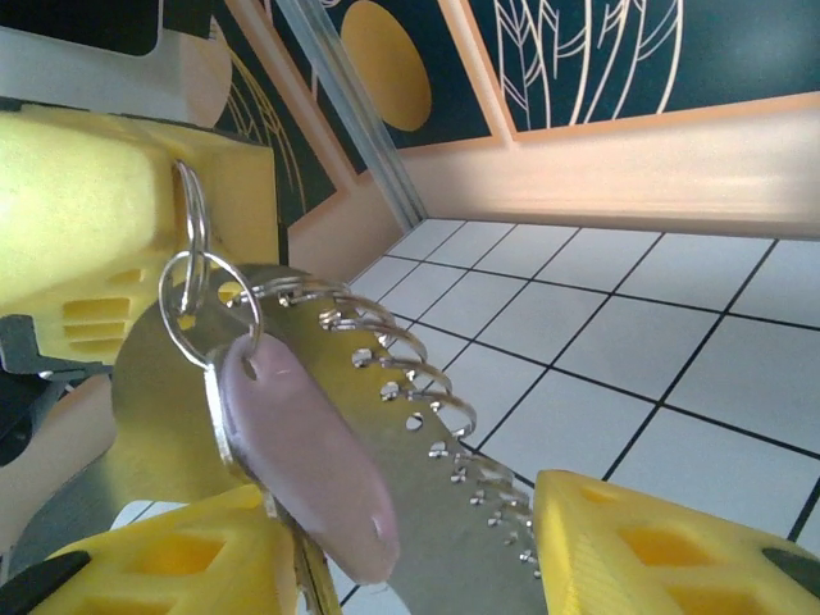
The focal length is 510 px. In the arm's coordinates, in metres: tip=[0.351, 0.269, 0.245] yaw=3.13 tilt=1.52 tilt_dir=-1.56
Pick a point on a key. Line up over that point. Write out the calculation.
Key: pixel (308, 468)
Spot straight below the gripper: below the picture
Gap right in the picture: about -0.008 m
Gap up in the picture: about -0.009 m, ignoring height (the point only appears above the landing spot because of the viewpoint)
Picture right, in the arm's axes = (cos(yaw), sin(yaw)) = (cos(3.13), sin(3.13)) = (-1.000, 0.012)
Picture up, in the arm's axes = (-sin(yaw), cos(yaw)) = (-0.012, -1.000)
Move = gap right * picture right + gap up * picture up = -0.008 * (-1.000, 0.012) + (-0.009) * (-0.012, -1.000) = (0.008, 0.009) m
New position = tip + move = (0.351, 0.269) + (0.008, 0.009) = (0.359, 0.278) m
Distance to move = sqrt(0.008^2 + 0.009^2) = 0.012 m
Lined up before moving (within 0.02 m)? 0.012 < 0.02, so yes
